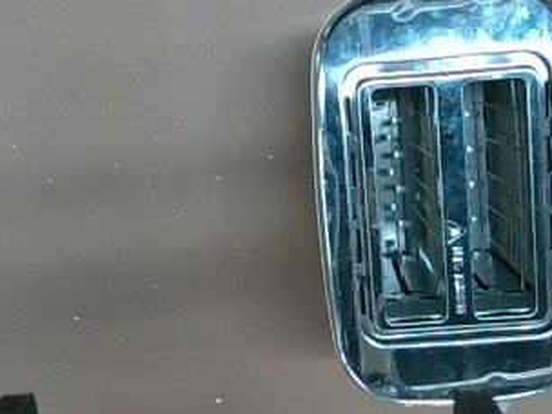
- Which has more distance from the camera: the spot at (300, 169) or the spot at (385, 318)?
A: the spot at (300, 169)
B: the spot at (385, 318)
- A
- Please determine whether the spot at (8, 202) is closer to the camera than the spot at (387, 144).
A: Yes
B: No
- B
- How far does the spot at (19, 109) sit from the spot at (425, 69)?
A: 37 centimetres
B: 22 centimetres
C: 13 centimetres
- A
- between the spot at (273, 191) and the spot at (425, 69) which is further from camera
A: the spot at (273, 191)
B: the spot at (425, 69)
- A
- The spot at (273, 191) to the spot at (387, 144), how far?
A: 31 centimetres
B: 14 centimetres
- B
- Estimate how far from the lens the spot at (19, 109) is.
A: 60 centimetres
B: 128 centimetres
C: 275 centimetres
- A
